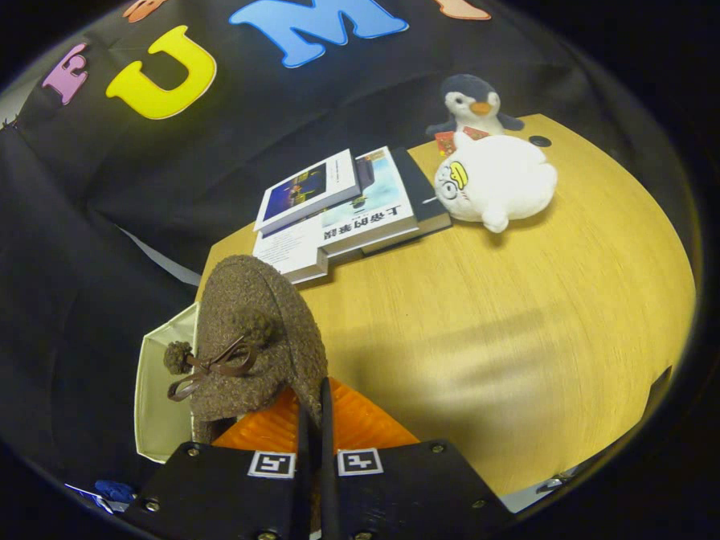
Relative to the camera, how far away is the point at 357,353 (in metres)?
0.357

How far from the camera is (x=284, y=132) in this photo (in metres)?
0.583

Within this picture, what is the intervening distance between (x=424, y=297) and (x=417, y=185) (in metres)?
0.229

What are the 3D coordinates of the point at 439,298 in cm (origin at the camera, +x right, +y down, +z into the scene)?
(11.2, 4.4, 35.2)

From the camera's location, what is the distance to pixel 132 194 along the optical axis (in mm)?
618

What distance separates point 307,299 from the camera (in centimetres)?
44.9

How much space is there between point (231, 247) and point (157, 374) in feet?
1.542

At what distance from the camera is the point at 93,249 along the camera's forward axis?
1.889ft

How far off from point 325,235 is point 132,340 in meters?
0.846

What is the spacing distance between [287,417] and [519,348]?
294mm

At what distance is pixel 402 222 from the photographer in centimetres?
37.8

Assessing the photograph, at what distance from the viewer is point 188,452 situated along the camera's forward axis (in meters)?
0.052

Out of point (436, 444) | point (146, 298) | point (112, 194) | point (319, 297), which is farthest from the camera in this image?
point (146, 298)

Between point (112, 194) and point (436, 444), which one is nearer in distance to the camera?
point (436, 444)

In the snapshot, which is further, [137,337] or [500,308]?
[137,337]

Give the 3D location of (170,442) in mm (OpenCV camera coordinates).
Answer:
(-302, 338, 260)

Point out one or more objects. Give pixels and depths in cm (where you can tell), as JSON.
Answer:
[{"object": "white plush", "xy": [497, 182], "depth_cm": 30.7}, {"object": "wooden table", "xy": [517, 325], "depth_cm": 28.6}, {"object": "penguin toy", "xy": [473, 104]}, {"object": "pale storage box", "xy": [160, 398], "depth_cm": 30.0}, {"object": "shoe", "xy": [256, 341]}]

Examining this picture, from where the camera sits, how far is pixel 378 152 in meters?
0.509
